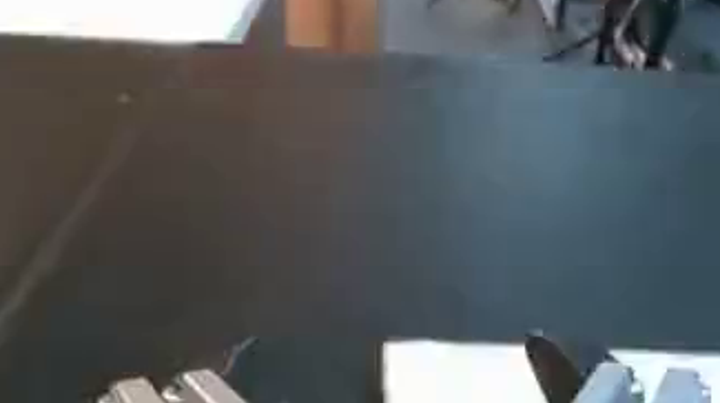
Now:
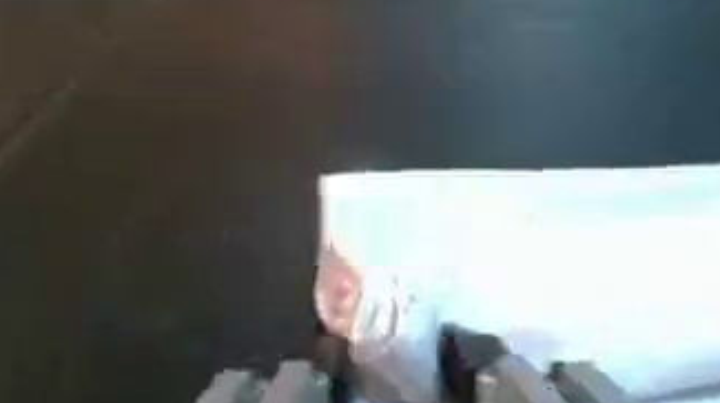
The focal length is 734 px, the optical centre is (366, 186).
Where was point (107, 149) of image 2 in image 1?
[153, 258]
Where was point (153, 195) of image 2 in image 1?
[207, 327]
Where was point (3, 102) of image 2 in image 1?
[38, 182]
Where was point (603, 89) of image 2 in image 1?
[661, 225]
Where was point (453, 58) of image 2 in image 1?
[504, 168]
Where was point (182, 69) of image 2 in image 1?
[225, 155]
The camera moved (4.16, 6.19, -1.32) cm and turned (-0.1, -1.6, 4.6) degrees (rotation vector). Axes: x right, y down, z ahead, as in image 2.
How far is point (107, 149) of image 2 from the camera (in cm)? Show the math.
Same point in image 1: (153, 258)
Lens distortion: small
With the camera's turn undone = (153, 258) rotated by (0.1, 1.6, -4.6) degrees = (181, 272)
Disparity in y = 272 - 149 = 123 px
Pixels from centre = 272 - 186 = 86 px
Depth = (focal length * move down - pixels from centre * move ahead) / disparity = (734 * 6.19 - 86 * (-1.32)) / 123 = (4543.46 - (-113.52)) / 123 = 4656.98 / 123 = 37.9 cm
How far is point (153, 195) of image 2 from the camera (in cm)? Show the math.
Same point in image 1: (207, 327)
Lens distortion: small
With the camera's turn undone = (207, 327) rotated by (0.1, 1.6, -4.6) degrees = (240, 336)
Disparity in y = 336 - 195 = 141 px
Pixels from centre = 336 - 186 = 150 px
Depth = (focal length * move down - pixels from centre * move ahead) / disparity = (734 * 6.19 - 150 * (-1.32)) / 141 = (4543.46 - (-198)) / 141 = 4741.46 / 141 = 33.6 cm
